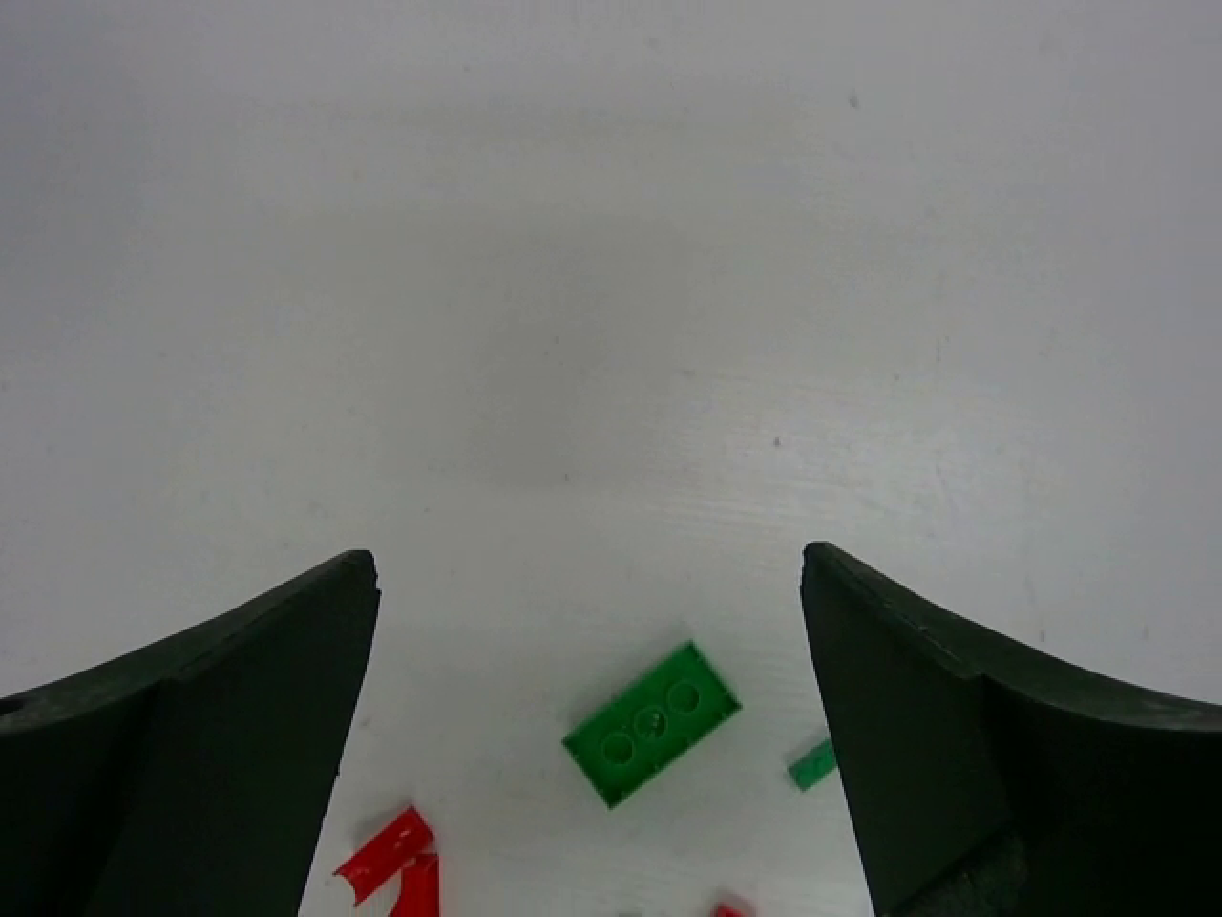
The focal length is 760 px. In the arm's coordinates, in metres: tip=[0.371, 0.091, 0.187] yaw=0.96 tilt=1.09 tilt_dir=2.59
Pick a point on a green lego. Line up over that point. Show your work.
Green lego: at (676, 702)
Going straight down, the gripper lands at: (646, 596)
Offset right in the picture ~ 0.011 m
Offset up in the picture ~ -0.041 m
Picture right, in the arm's axes = (cos(yaw), sin(yaw)) = (cos(0.96), sin(0.96)) = (0.574, 0.819)
Picture up, in the arm's axes = (-sin(yaw), cos(yaw)) = (-0.819, 0.574)
Move = offset right * picture right + offset up * picture up = 0.011 * (0.574, 0.819) + (-0.041) * (-0.819, 0.574) = (0.040, -0.015) m
Target = tip + move = (0.371, 0.091) + (0.040, -0.015) = (0.411, 0.076) m
Distance to move = sqrt(0.040**2 + (-0.015)**2) = 0.043 m
Already lined up (within 0.02 m)? 0.043 >= 0.02, so no
